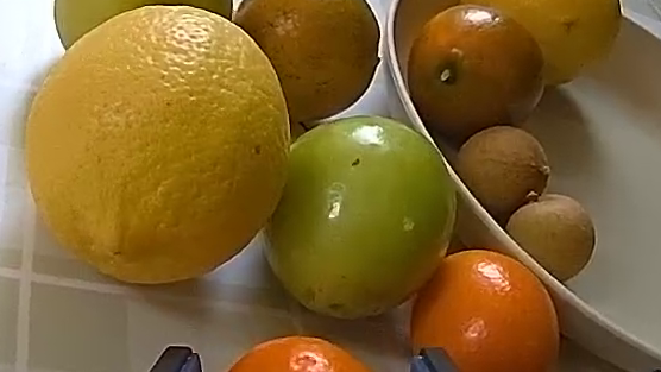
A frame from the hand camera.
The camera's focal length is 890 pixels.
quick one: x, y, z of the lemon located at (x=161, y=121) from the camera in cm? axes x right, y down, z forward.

(-2.5, -0.7, 16.4)

